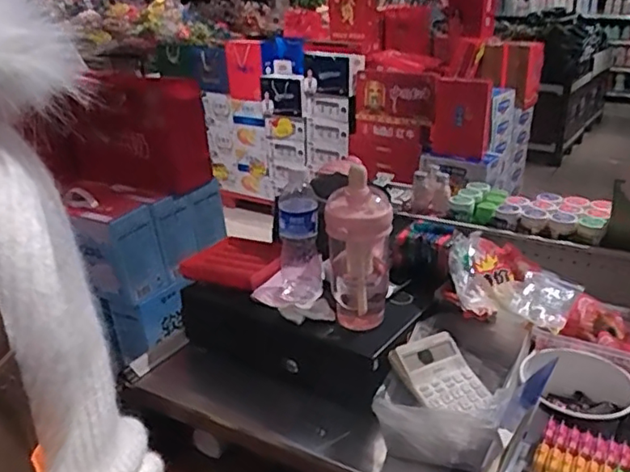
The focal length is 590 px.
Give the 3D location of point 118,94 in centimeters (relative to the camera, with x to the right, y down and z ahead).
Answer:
(-45.3, -32.6, 140.1)

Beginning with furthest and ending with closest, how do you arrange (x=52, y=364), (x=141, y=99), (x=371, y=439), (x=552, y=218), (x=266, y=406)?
(x=141, y=99), (x=552, y=218), (x=266, y=406), (x=371, y=439), (x=52, y=364)

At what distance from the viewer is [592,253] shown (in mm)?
1139

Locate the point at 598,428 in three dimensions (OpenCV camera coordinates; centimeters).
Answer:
(35.7, 24.3, 72.3)

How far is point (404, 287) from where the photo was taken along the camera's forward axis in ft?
3.399

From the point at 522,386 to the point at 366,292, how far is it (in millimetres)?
275

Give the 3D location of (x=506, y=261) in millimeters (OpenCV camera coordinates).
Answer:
(361, 48, 1094)

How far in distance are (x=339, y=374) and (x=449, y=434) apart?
0.207 metres

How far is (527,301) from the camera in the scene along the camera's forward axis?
945 mm

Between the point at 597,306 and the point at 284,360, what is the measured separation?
51.2cm

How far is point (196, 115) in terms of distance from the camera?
4.778 ft

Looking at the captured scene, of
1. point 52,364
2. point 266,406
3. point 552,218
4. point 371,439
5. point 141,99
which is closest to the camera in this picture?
point 52,364

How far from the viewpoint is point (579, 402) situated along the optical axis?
2.809ft

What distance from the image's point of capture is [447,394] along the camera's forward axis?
0.835 meters

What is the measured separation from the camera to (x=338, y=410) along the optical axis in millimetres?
921

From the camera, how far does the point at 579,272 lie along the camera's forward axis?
117.6cm

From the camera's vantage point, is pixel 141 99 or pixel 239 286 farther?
pixel 141 99

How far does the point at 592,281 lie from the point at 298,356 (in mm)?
637

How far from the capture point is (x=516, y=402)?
746 mm

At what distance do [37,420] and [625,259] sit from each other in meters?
1.112

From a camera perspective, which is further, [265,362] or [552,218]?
[552,218]

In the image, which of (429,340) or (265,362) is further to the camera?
(265,362)

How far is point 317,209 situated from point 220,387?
0.366 metres
